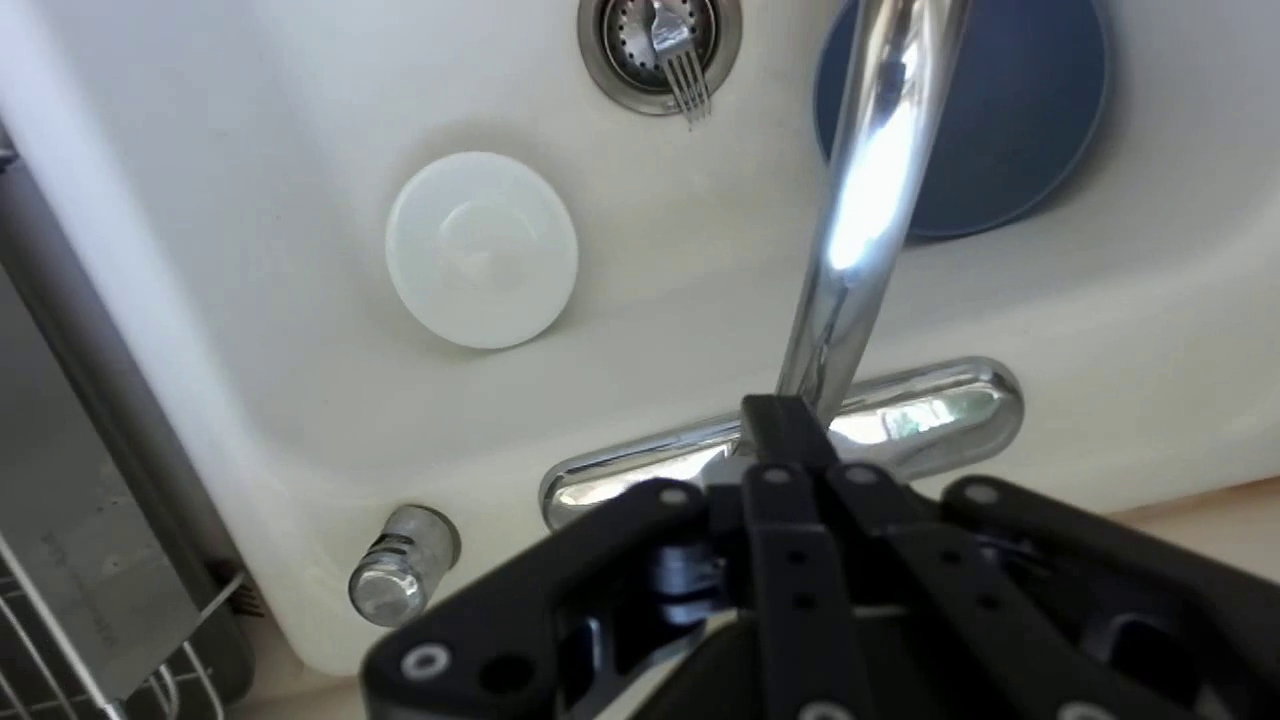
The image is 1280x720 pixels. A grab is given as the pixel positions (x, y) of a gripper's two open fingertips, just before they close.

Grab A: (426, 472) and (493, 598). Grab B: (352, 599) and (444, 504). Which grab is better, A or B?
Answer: B

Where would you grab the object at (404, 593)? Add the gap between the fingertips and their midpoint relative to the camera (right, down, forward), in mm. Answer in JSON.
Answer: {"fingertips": [[360, 527], [458, 588]], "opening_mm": 62, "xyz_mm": [-127, 104, 395]}

